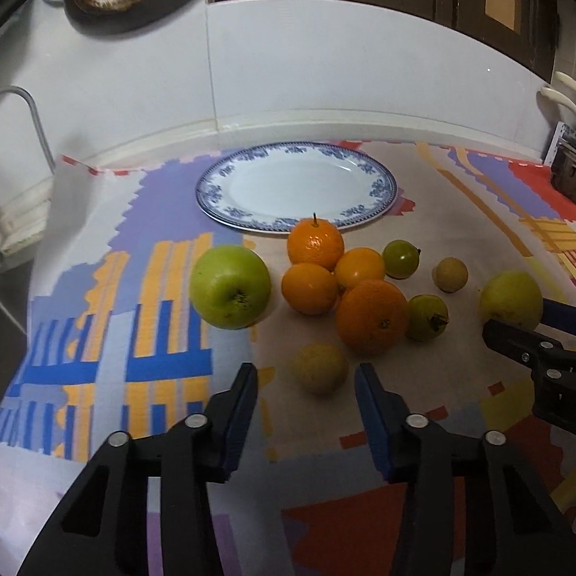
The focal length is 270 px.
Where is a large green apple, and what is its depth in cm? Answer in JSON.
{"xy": [231, 286], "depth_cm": 14.0}
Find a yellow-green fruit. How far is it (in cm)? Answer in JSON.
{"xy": [320, 366], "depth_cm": 13.1}
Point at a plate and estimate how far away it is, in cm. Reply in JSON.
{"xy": [263, 188], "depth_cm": 27.7}
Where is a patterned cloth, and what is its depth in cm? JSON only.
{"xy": [120, 352], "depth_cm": 15.2}
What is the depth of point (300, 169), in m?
0.306
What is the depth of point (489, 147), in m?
0.385
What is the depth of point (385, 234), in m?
0.230
